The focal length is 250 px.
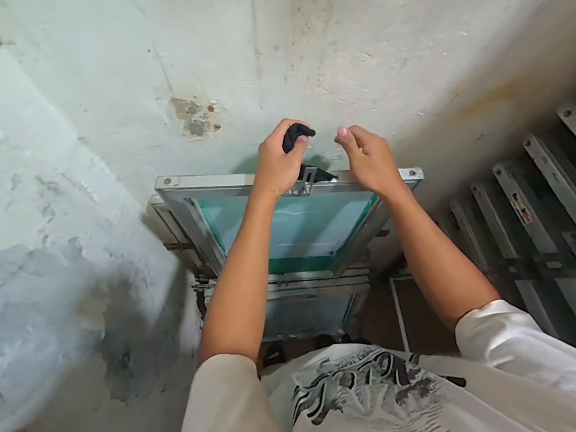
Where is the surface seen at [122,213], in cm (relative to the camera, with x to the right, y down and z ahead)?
(-40.2, -0.7, 61.2)

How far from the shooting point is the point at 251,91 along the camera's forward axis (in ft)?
1.39

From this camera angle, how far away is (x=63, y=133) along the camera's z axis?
0.44m

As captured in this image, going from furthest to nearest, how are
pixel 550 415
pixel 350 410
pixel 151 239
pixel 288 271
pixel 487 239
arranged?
pixel 288 271 > pixel 151 239 > pixel 487 239 > pixel 350 410 > pixel 550 415

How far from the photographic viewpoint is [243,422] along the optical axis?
9.28 inches

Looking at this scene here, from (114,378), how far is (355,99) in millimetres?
750

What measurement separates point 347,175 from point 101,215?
51.0 centimetres

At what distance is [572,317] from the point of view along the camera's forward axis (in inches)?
17.23

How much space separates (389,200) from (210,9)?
0.36m

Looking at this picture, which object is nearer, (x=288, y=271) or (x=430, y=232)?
(x=430, y=232)

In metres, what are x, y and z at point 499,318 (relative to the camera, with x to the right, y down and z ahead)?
(0.267, 0.130, 0.317)

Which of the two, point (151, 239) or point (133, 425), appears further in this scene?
point (151, 239)

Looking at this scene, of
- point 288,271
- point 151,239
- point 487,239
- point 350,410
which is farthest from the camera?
point 288,271

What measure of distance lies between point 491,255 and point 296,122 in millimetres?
562

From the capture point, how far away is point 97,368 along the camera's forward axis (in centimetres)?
49.2

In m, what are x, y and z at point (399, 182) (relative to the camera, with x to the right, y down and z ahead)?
(0.173, -0.051, 0.389)

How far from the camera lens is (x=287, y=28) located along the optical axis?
13.71 inches

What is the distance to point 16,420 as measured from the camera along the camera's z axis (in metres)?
0.33

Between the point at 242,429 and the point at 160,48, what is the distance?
47.6 cm

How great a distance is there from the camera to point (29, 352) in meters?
0.36

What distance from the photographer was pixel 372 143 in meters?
0.40

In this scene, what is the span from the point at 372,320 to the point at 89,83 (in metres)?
1.64
